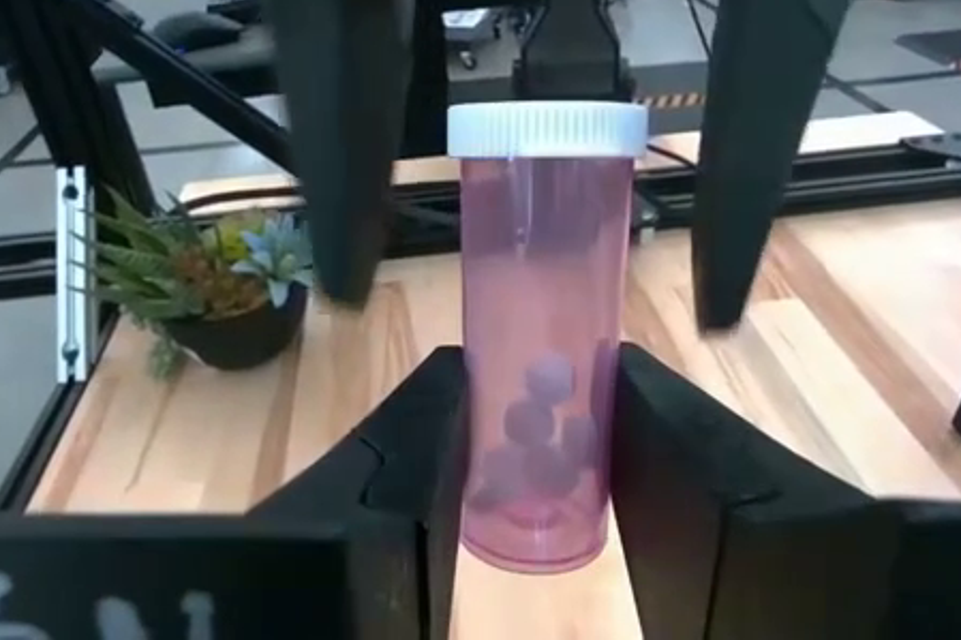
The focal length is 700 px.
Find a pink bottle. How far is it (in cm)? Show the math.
Position in the image: (546, 155)
Endpoints: (547, 101), (547, 572)
Apparent size = 572 - 101 = 471 px
True size ≈ 6.4 cm
Depth = focal length * true size / apparent size = 700 * 6.4 / 471 = 9.5 cm
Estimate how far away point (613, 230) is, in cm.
9.3
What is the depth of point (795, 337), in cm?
45.9
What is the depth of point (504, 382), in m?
0.10
